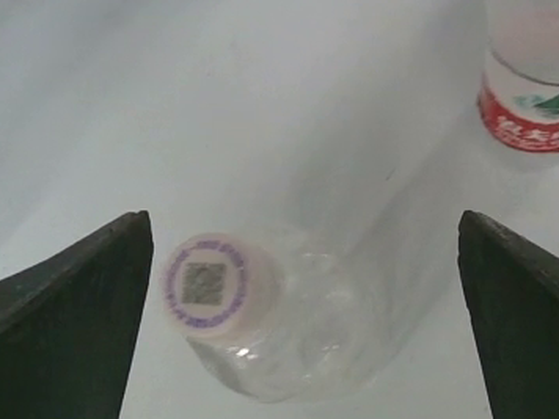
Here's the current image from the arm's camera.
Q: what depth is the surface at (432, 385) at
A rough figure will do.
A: Around 0.35 m
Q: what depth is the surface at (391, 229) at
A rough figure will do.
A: Around 0.38 m
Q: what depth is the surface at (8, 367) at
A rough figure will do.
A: Around 0.08 m
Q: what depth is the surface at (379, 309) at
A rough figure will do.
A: Around 0.37 m
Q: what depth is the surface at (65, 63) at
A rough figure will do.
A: Around 0.48 m
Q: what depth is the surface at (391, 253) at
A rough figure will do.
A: Around 0.37 m
